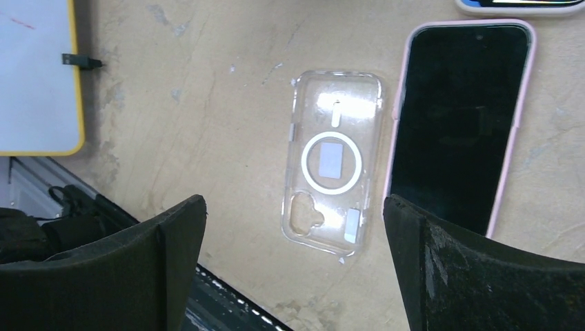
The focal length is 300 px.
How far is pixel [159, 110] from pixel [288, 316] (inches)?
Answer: 10.8
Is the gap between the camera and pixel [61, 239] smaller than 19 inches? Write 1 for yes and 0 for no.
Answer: 1
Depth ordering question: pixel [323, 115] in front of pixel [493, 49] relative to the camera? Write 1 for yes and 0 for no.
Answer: 0
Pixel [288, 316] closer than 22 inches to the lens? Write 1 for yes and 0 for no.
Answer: 1
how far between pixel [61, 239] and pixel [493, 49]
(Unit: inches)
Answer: 18.8
